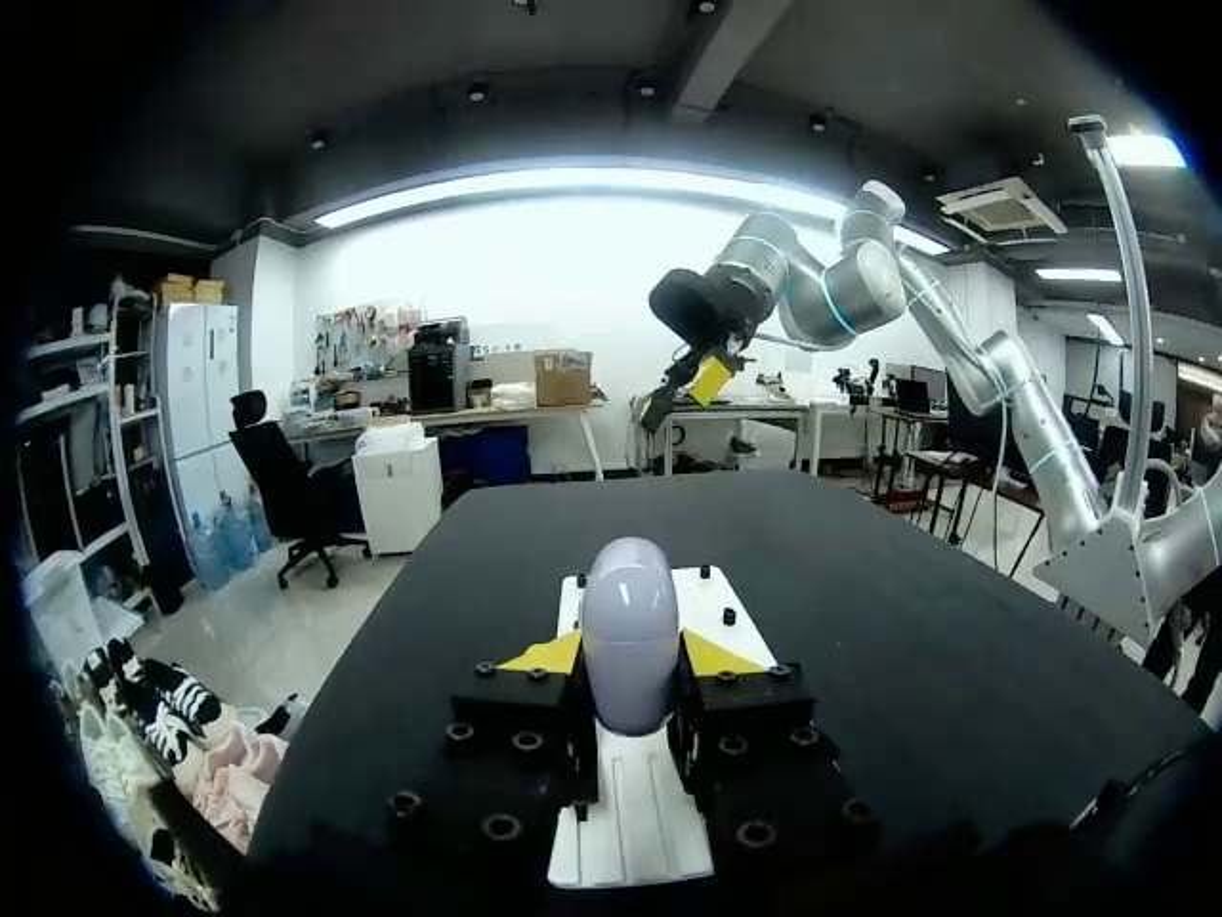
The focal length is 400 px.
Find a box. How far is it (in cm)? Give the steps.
Pixel: (562, 371)
Endpoints: (535, 378), (590, 378)
Size in pixels = 590 - 535 = 55 px
Real size ≈ 34.9 cm
Depth = focal length × real size / size in pixels = 400 × 34.9 / 55 = 253.8 cm
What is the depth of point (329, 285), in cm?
246.1
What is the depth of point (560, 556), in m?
0.45
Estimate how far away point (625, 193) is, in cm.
268.0
